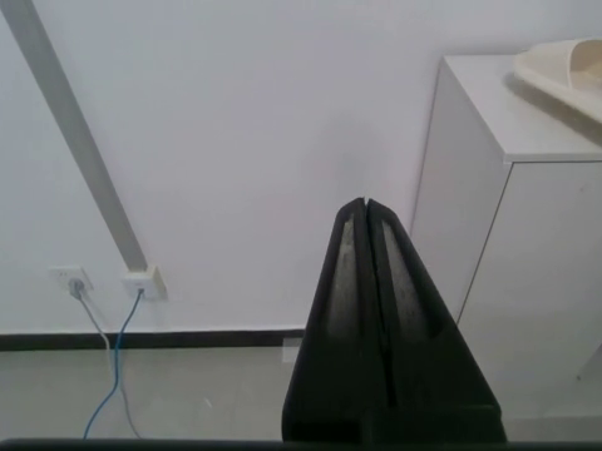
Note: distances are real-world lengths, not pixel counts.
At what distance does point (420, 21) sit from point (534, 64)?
0.536 feet

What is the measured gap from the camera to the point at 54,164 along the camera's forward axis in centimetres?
63.4

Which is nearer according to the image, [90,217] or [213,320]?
[90,217]

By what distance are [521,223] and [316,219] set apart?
0.365 m

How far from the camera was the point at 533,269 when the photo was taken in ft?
1.407

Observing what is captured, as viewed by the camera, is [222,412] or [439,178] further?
[222,412]

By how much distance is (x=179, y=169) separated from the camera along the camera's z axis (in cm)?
63.9

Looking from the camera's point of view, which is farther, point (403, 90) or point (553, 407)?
point (553, 407)

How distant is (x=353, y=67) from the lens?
0.538 meters

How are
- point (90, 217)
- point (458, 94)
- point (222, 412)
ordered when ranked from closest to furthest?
point (458, 94), point (90, 217), point (222, 412)

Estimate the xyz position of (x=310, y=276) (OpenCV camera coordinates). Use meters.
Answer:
(0.019, 0.097, 0.782)

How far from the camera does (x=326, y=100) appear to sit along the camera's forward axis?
1.862ft

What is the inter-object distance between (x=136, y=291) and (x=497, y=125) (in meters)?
0.679

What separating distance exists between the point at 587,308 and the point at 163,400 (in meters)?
0.783

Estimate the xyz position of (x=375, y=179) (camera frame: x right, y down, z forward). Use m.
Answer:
(0.119, -0.072, 0.644)

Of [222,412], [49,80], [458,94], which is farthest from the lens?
[222,412]

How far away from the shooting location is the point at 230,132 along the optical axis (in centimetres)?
59.8

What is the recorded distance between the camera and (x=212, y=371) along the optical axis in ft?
2.926

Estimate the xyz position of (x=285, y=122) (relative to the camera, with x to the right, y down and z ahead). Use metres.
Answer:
(-0.021, -0.146, 0.587)

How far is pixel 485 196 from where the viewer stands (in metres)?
0.386

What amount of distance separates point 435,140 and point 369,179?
0.427 ft

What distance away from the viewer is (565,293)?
46.1cm

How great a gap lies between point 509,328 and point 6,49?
2.362 feet
